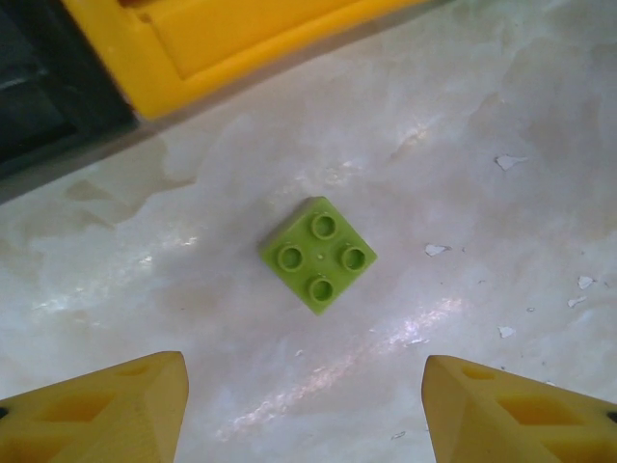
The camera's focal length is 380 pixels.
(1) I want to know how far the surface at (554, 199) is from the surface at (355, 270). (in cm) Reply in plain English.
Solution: Taking depth into account, the surface at (554, 199) and the surface at (355, 270) are 11.1 centimetres apart.
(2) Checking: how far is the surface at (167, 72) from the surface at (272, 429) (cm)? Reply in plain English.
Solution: As the crow flies, the surface at (167, 72) to the surface at (272, 429) is 14.0 centimetres.
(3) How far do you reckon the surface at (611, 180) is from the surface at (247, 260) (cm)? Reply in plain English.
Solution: The actual distance between the surface at (611, 180) and the surface at (247, 260) is close to 17.7 centimetres.
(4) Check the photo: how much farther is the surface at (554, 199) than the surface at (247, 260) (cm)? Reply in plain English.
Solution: The depth of the surface at (554, 199) exceeds that of the surface at (247, 260) by 2.3 centimetres.
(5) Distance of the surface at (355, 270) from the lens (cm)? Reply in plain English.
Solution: The surface at (355, 270) is at a depth of 13.4 centimetres.
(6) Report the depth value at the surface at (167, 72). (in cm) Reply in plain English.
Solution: Judging by eye, the surface at (167, 72) is 10.3 centimetres from the camera.
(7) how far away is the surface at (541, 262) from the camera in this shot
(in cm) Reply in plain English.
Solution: From the viewpoint of this photo, the surface at (541, 262) is 17.6 centimetres away.
